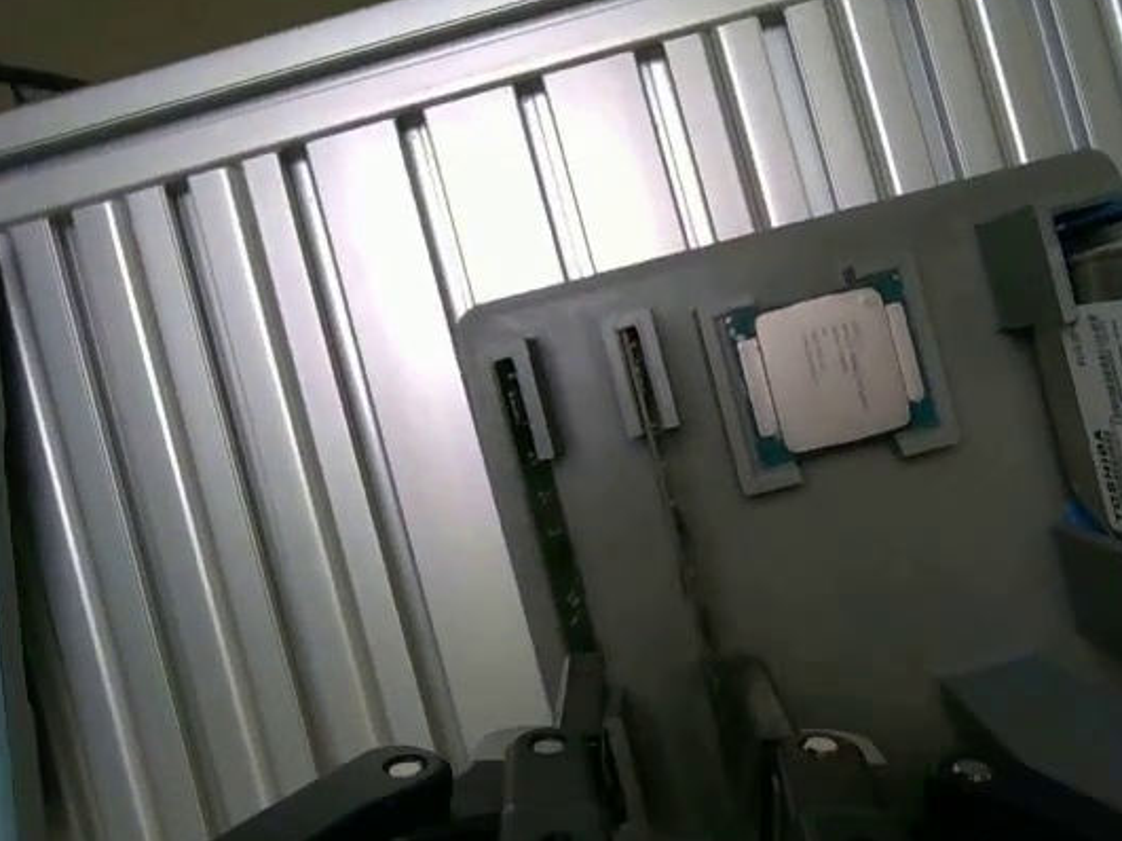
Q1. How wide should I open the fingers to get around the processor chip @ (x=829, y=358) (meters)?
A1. My estimate is 0.038 meters.

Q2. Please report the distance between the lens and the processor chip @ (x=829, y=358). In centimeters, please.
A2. It's 23.9 centimeters away.

